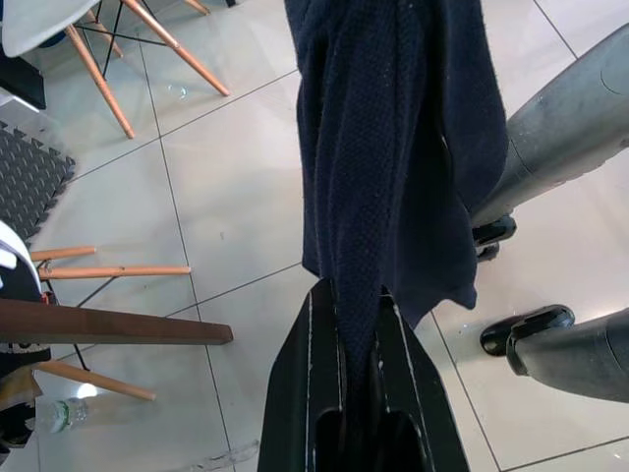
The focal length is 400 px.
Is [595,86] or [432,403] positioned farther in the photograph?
[595,86]

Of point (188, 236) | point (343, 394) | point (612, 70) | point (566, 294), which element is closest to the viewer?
point (343, 394)

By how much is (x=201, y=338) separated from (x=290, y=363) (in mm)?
849

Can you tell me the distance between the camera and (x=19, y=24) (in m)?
0.946

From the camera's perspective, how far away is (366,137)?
79mm

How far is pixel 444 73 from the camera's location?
3.81 inches

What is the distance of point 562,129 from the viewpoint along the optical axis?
354 mm

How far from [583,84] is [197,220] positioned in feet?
3.309

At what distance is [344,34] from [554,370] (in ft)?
1.699

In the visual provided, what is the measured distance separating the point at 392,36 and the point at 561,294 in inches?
36.12

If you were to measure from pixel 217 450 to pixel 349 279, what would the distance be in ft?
3.532

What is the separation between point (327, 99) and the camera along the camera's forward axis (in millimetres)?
83

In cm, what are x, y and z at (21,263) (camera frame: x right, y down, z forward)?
(-51.9, 5.2, 69.3)

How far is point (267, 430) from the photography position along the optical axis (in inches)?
2.53

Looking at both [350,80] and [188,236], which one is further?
[188,236]

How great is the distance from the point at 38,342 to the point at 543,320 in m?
0.842

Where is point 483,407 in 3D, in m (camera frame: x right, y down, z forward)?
(0.340, 0.359, 0.820)

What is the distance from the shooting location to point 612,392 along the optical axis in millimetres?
377

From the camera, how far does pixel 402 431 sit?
65 millimetres

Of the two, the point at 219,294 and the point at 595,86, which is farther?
the point at 219,294

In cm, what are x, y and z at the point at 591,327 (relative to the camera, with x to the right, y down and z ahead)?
(27.9, 9.7, 40.7)

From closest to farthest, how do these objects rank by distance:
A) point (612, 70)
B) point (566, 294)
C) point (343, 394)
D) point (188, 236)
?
point (343, 394) → point (612, 70) → point (566, 294) → point (188, 236)

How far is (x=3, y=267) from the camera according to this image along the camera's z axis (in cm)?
65.7
